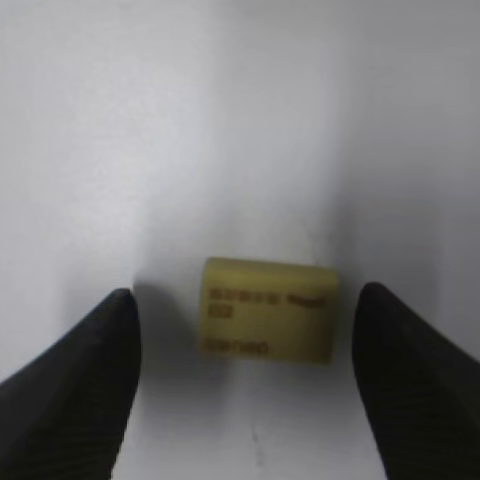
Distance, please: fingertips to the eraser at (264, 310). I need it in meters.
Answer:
0.013 m
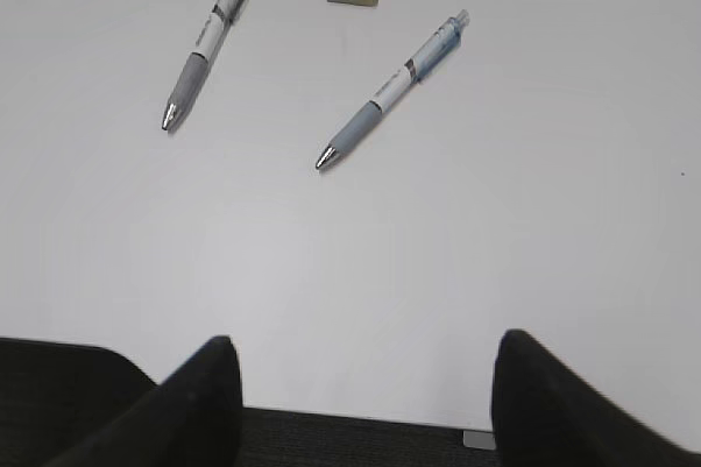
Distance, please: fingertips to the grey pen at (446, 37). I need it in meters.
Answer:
0.298 m
